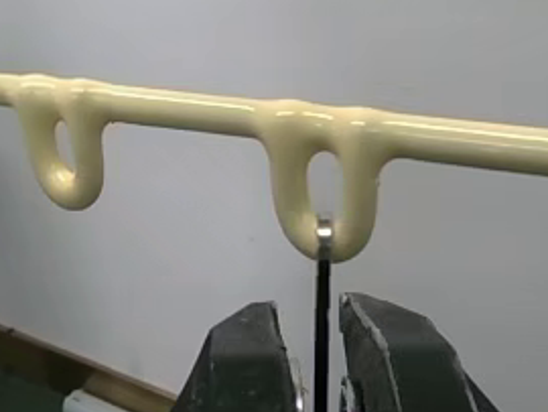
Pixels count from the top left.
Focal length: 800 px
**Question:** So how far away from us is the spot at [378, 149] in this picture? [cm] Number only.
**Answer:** 10.8

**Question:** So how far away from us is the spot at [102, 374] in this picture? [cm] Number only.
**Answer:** 112.5

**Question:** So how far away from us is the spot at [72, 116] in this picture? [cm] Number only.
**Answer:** 12.8

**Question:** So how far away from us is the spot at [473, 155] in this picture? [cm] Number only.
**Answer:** 10.3

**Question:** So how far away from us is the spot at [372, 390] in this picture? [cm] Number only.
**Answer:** 8.0

